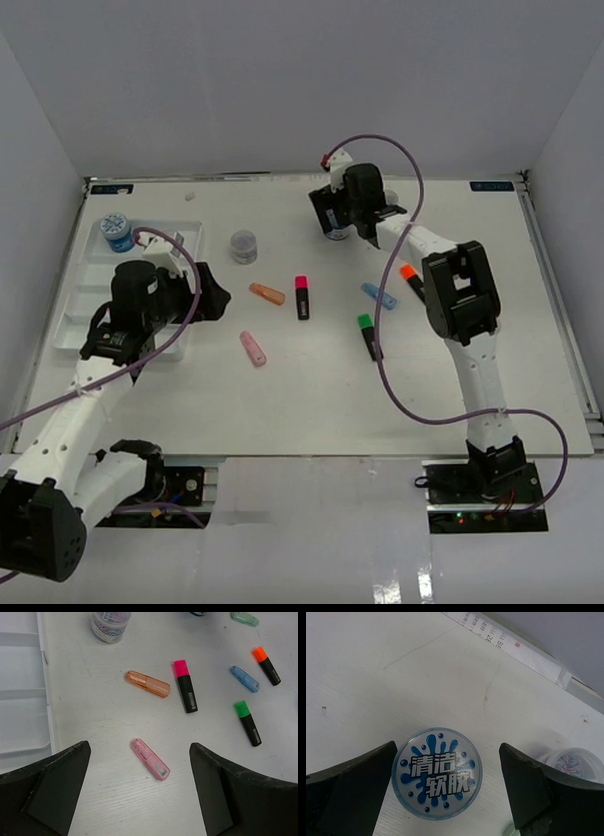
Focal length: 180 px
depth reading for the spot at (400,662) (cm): 20.3
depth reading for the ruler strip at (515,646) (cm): 23.6
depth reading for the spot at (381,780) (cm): 12.0
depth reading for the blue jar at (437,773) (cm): 12.5
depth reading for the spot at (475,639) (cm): 22.3
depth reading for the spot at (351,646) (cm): 19.8
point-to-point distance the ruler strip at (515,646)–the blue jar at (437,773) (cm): 19.8
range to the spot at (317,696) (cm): 18.5
